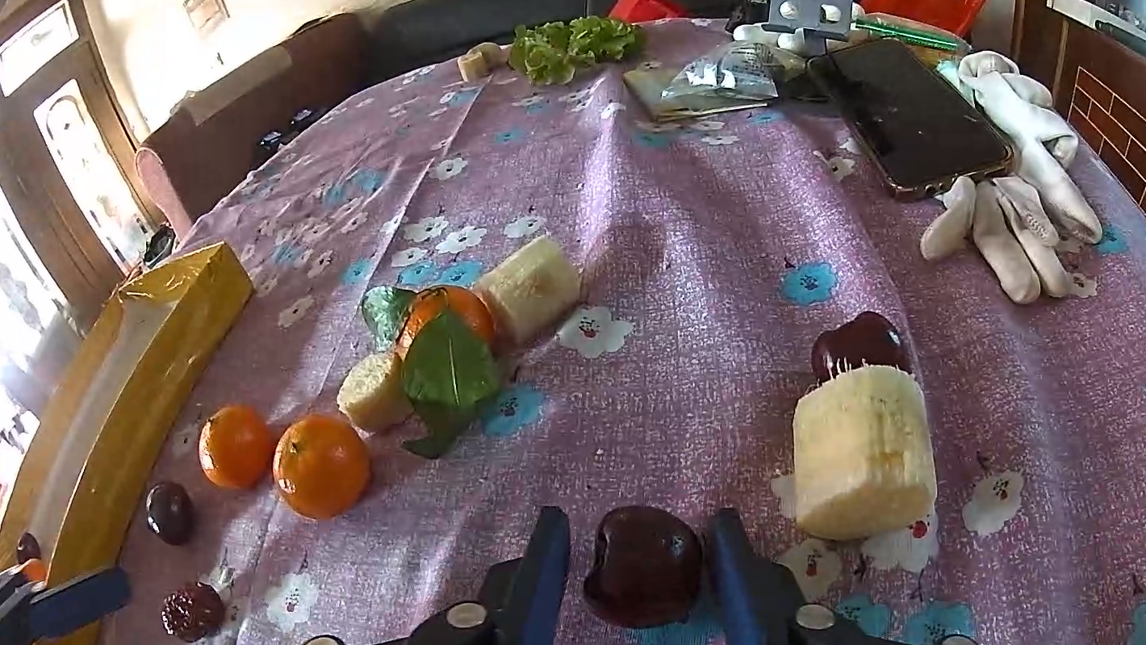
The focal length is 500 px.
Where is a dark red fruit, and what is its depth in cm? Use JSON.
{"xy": [644, 577], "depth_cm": 10.5}
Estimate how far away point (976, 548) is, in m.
0.106
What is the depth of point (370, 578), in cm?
13.2
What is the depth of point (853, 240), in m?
0.176
